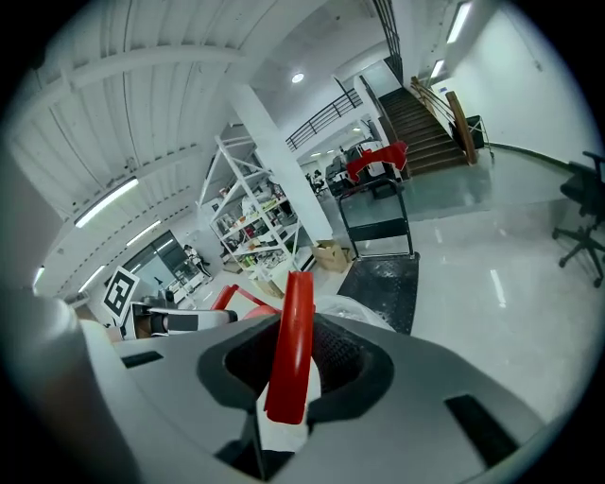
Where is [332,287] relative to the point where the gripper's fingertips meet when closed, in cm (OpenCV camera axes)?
(35.8, 40.1, 137.0)

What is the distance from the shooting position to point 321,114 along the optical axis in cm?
517.0

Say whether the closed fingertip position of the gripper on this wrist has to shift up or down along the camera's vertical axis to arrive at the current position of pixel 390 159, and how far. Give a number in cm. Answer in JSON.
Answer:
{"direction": "up", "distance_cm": 120.8}

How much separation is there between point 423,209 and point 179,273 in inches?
285.76

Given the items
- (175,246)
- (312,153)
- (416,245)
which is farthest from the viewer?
(312,153)

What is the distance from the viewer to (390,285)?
2.966ft

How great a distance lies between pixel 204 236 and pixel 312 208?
520.6 centimetres

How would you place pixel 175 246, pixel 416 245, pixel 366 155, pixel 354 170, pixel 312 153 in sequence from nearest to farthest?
pixel 416 245 → pixel 366 155 → pixel 354 170 → pixel 175 246 → pixel 312 153

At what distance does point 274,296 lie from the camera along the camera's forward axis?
1839mm

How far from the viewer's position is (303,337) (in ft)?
0.29

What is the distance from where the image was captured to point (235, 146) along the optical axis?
138.0 cm

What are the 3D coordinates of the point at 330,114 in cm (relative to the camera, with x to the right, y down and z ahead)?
(139.4, -591.7, 504.5)

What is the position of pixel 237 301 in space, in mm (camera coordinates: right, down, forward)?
(-1097, 987, 2332)

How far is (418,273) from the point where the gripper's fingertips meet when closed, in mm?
1136

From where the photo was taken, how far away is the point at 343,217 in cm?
118.9

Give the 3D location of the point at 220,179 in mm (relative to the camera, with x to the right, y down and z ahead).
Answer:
(-1222, -1033, 1937)

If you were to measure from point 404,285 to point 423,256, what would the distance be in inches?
21.91

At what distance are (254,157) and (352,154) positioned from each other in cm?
620.5

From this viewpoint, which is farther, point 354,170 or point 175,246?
point 175,246

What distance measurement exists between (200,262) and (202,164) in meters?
3.74

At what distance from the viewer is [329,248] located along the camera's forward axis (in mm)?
1484

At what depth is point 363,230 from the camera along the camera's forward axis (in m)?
1.12

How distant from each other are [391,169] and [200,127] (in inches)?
132.24

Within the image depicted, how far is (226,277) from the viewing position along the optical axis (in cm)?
395.3

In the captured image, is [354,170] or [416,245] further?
[354,170]

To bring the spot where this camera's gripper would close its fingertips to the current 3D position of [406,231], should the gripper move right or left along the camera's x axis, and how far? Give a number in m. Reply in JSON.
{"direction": "right", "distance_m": 0.780}

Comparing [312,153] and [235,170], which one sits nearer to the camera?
[235,170]
